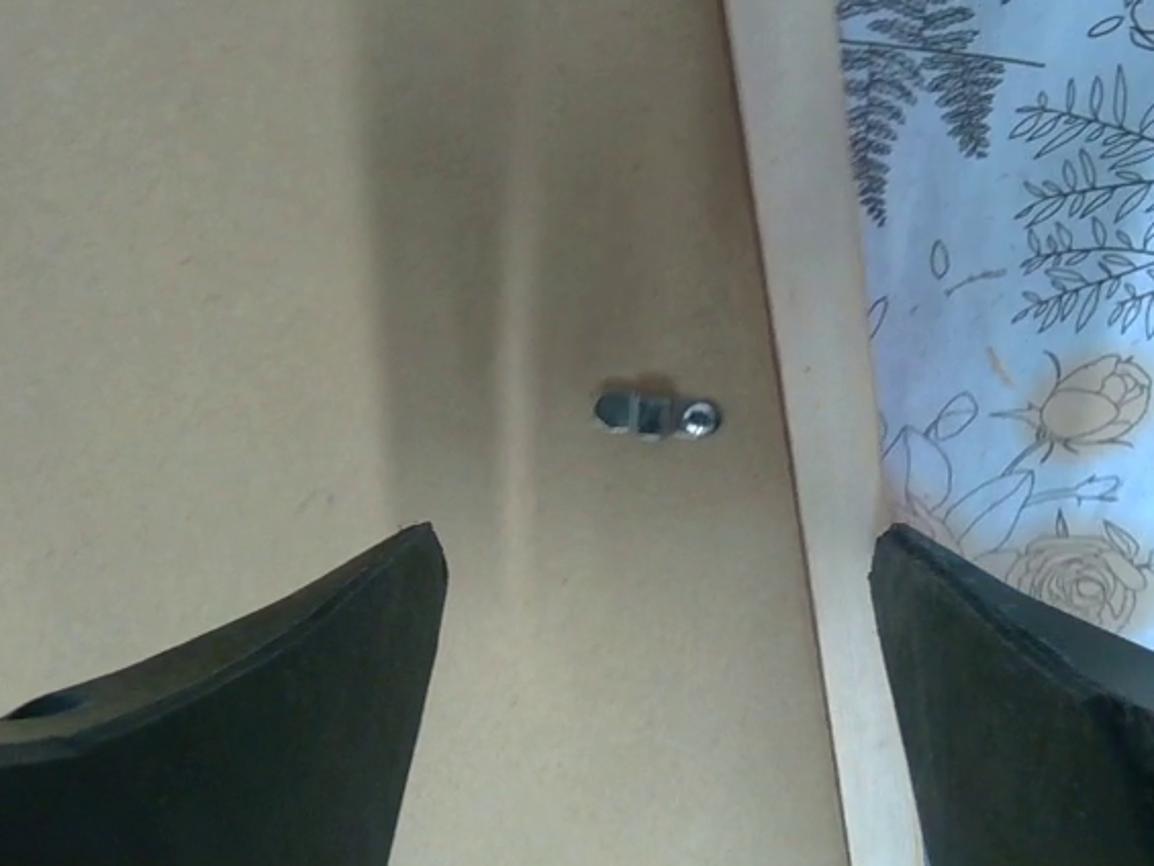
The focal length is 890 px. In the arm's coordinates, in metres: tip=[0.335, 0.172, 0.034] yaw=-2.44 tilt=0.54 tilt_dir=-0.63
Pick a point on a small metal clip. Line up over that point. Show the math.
Small metal clip: at (642, 415)
Where the gripper would land: (677, 476)
Error right in the picture: about -0.007 m
Error up in the picture: about 0.014 m
Picture right, in the arm's axes = (cos(yaw), sin(yaw)) = (cos(-2.44), sin(-2.44)) = (-0.764, -0.645)
Picture up, in the arm's axes = (-sin(yaw), cos(yaw)) = (0.645, -0.764)
Move = error right * picture right + error up * picture up = -0.007 * (-0.764, -0.645) + 0.014 * (0.645, -0.764) = (0.014, -0.006) m
Goal = tip + move = (0.335, 0.172) + (0.014, -0.006) = (0.349, 0.166) m
Length of the move = sqrt(0.014^2 + (-0.006)^2) = 0.015 m
Lined up to begin with (within 0.02 m)? 0.015 < 0.02, so yes
